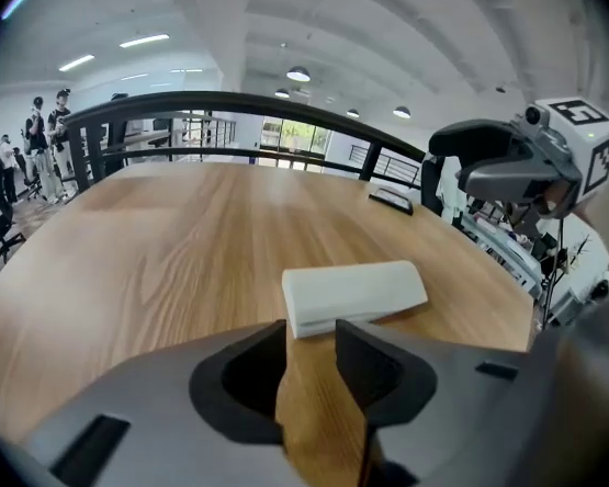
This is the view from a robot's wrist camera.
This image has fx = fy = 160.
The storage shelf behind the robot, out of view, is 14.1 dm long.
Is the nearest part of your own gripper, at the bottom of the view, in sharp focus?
No, it looks blurry
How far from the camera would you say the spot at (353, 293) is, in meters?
0.15 meters.
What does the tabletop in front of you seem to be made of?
Wood, or a wood-look laminate
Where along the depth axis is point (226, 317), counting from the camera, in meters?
0.13 meters.
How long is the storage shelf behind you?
14.1 dm
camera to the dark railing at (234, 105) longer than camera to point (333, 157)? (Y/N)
N.
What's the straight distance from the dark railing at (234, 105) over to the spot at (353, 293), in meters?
0.74 meters.
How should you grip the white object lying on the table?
Gently, closing the jaws across its narrow side
